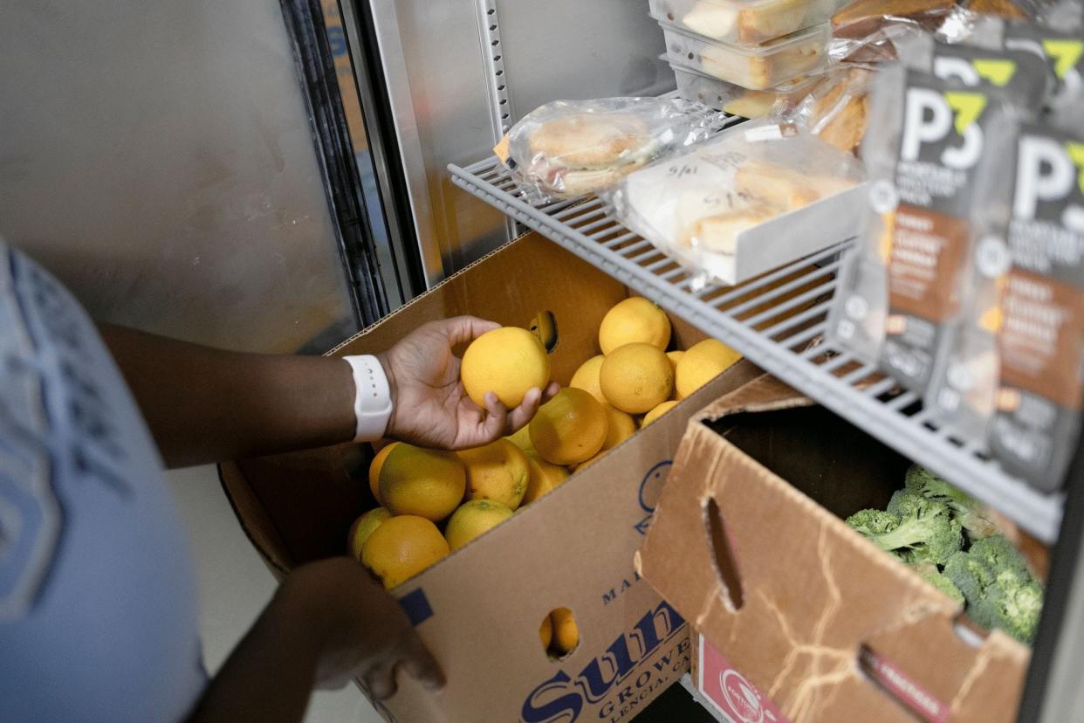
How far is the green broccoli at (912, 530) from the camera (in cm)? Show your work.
Edge pixels: (846, 523), (962, 532)
Actual size: about 13.6 cm
Apparent size = sqrt((962 - 846)^2 + (532 - 523)^2) = 116 px
Focal length: about 870 px
Depth = focal length * actual size / apparent size = 870 * 13.6 / 116 = 102.0 cm
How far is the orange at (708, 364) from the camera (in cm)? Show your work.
Edge pixels: (677, 397), (739, 353)
Actual size: about 10.3 cm
Apparent size = sqrt((739 - 677)^2 + (397 - 353)^2) = 76 px
Depth = focal length * actual size / apparent size = 870 * 10.3 / 76 = 117.9 cm
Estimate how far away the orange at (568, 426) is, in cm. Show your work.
Edge pixels: (527, 426), (609, 426)
Actual size: about 11.0 cm
Apparent size = 609 - 527 = 82 px
Depth = focal length * actual size / apparent size = 870 * 11.0 / 82 = 116.7 cm
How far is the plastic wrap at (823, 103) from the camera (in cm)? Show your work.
Edge pixels: (864, 65), (826, 142)
Actual size: about 9.7 cm
Apparent size = sqrt((864 - 826)^2 + (142 - 65)^2) = 86 px
Depth = focal length * actual size / apparent size = 870 * 9.7 / 86 = 98.1 cm
